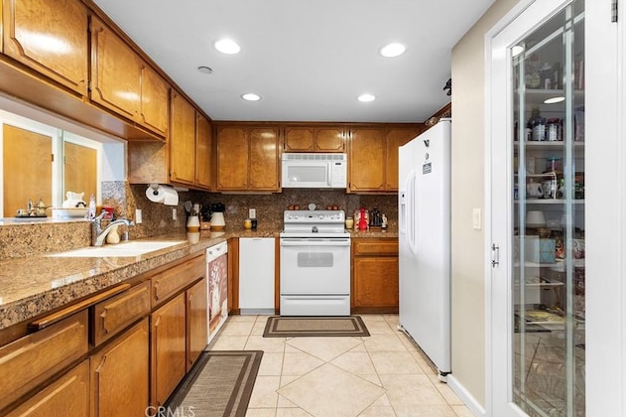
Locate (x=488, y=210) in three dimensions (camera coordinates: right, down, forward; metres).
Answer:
(0.92, 0.01, 1.63)

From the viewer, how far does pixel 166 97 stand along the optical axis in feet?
7.93

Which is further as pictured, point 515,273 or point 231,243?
point 231,243

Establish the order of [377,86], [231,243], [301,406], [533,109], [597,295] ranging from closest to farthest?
[597,295] → [533,109] → [301,406] → [377,86] → [231,243]

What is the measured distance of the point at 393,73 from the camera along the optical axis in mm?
2367

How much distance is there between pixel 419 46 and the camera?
6.48ft

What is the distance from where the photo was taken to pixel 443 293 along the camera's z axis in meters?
2.05

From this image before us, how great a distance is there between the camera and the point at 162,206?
297 centimetres

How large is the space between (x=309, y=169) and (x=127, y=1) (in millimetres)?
2243

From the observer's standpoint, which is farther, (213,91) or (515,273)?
(213,91)

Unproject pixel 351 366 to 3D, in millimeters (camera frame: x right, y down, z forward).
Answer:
(284, 1161, 2271)

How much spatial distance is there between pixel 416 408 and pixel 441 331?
0.50 metres

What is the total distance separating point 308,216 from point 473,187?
2.22 metres

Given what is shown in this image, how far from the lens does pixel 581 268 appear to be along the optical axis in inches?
46.5

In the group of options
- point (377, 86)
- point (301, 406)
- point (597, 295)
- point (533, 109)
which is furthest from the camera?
point (377, 86)

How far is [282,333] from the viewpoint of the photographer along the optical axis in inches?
113

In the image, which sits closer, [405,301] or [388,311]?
[405,301]

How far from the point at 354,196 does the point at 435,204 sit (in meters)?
1.91

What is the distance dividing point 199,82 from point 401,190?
1.95 m

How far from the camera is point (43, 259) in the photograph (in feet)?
5.02

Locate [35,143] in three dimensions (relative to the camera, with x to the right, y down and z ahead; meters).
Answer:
(-1.65, -0.39, 1.83)

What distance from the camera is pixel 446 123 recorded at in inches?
80.0

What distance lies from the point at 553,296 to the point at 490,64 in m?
1.18
